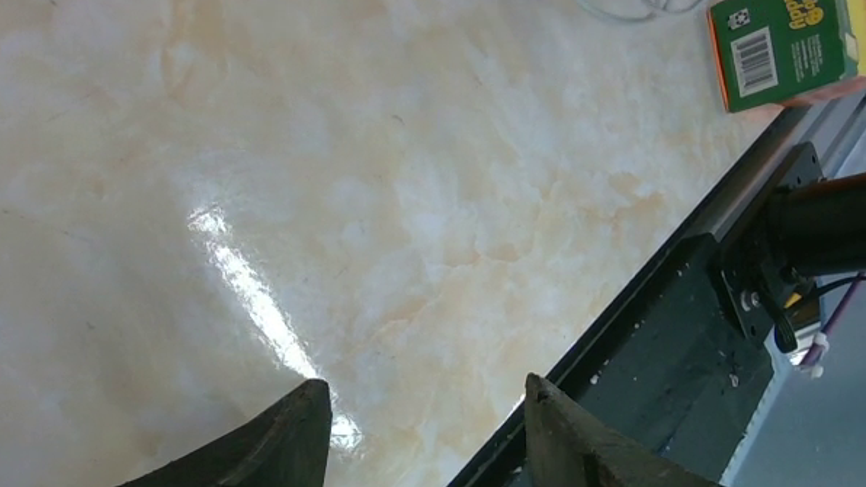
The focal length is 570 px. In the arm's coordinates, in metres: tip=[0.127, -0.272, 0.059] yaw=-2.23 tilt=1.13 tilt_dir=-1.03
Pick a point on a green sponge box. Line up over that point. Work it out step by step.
Green sponge box: pixel (794, 45)
Where the gripper would land: (335, 392)
Offset right in the image ≈ 0.276 m
Offset up in the image ≈ 0.207 m
Image right, in the arm's axes = (cos(yaw), sin(yaw)) = (cos(-2.23), sin(-2.23)) = (-0.612, -0.790)
Image up, in the arm's axes = (-sin(yaw), cos(yaw)) = (0.790, -0.612)
Move = offset right × image right + offset up × image up = 0.276 × (-0.612, -0.790) + 0.207 × (0.790, -0.612) = (-0.005, -0.345) m
New position = tip + move = (0.127, -0.272) + (-0.005, -0.345) = (0.122, -0.617) m
Length of the move = √((-0.005)² + (-0.345)²) = 0.345 m
Already lined up (within 0.02 m)? 0.345 ≥ 0.02, so no
